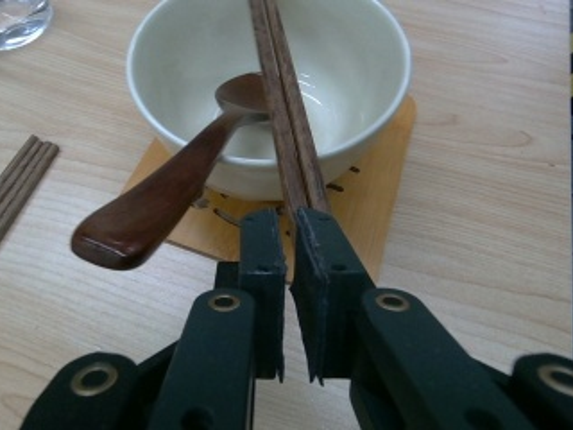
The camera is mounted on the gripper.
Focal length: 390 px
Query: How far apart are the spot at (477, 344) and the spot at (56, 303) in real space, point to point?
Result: 7.7 inches
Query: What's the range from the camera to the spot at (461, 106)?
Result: 9.8 inches
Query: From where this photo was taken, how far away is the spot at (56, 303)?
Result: 7.0 inches
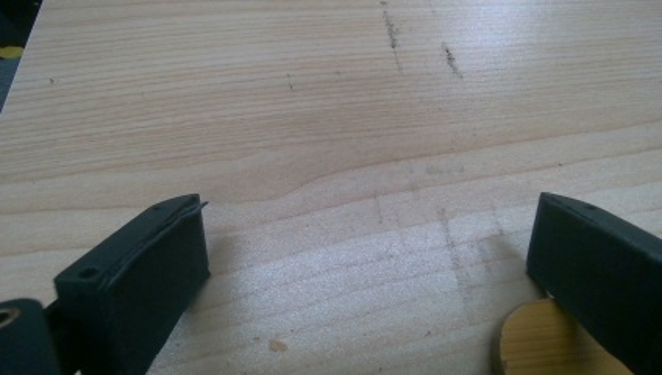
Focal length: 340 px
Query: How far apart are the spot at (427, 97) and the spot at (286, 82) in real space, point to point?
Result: 2.1 inches
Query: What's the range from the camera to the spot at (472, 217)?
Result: 4.1 inches
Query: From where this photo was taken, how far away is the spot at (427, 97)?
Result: 4.9 inches
